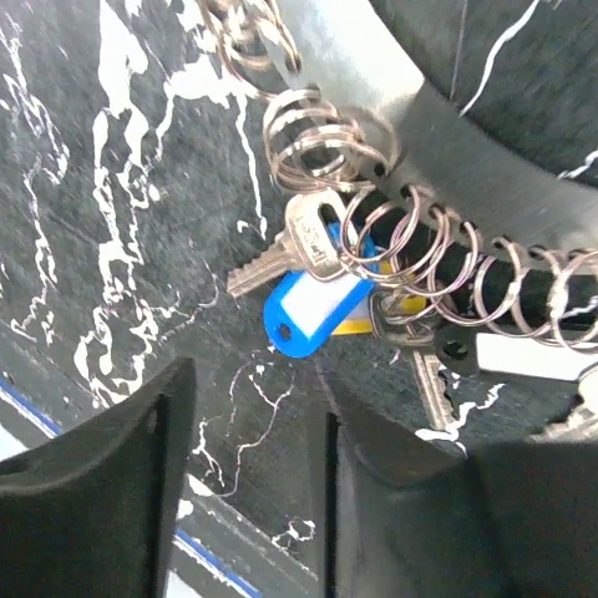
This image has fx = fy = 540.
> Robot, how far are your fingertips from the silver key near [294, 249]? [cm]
3.7
